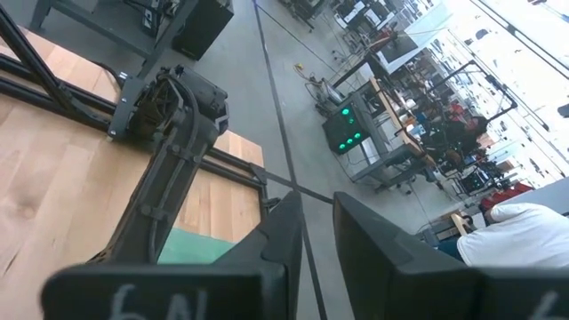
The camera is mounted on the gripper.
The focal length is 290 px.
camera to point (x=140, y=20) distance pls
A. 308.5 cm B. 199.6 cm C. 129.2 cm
B.
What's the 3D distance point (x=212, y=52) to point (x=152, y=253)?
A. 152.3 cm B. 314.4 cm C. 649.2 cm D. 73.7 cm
B.
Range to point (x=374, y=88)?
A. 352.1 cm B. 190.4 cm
A.
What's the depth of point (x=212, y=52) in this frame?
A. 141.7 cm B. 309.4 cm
B.
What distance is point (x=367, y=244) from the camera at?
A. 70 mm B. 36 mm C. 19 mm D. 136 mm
A.
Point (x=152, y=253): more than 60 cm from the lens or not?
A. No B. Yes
A.
